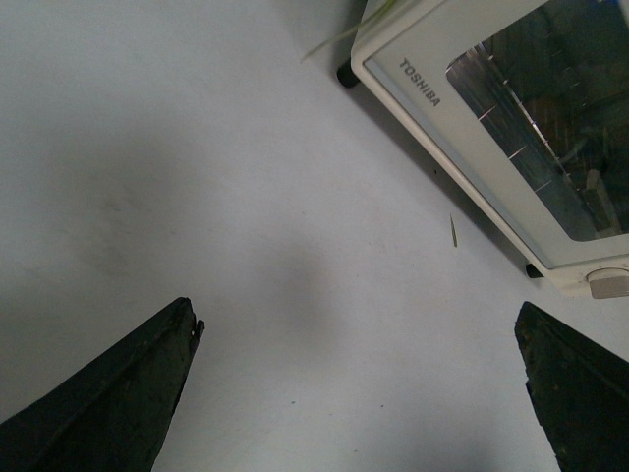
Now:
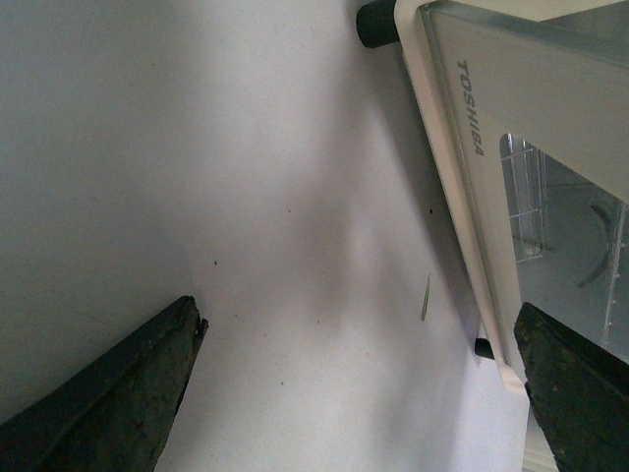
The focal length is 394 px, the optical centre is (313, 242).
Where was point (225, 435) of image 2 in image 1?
[333, 301]
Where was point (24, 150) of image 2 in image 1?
[222, 181]
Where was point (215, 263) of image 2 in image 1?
[302, 217]
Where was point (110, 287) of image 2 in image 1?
[263, 229]
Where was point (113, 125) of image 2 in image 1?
[245, 165]
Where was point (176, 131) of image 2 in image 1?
[267, 161]
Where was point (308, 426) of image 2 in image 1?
[382, 307]
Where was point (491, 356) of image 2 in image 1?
[544, 275]
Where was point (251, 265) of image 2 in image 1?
[319, 216]
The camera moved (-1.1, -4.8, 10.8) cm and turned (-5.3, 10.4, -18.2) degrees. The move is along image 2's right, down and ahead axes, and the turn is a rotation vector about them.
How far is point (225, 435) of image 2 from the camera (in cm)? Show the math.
Match in image 1: (333, 301)
Lens distortion: small
With the camera's turn undone = (333, 301) rotated by (5.3, -10.4, 18.2) degrees = (249, 257)
Parallax in y = 257 - 435 = -178 px
Pixels from centre = 257 - 242 = 15 px
Depth = (focal length * move down - pixels from centre * move ahead) / parallax = (394 * (-4.8) - 15 * 10.8) / (-178) = (-1891.2 - 162) / (-178) = -2053.2 / (-178) = 11.5 cm
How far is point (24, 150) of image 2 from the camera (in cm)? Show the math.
Match in image 1: (222, 181)
Lens distortion: small
With the camera's turn undone = (222, 181) rotated by (5.3, -10.4, 18.2) degrees = (173, 99)
Parallax in x = 173 - 24 = 149 px
Pixels from centre = 173 - 313 = -140 px
Depth = (focal length * move right - pixels from centre * move ahead) / parallax = (394 * (-1.1) - (-140) * 10.8) / 149 = (-433.4 - (-1512)) / 149 = 1078.6 / 149 = 7.2 cm
